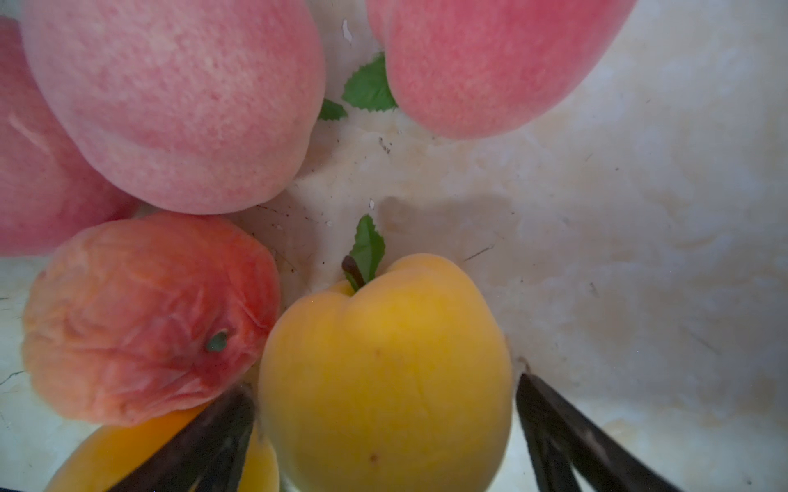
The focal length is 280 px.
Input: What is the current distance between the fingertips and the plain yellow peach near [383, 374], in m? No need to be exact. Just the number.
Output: 0.03
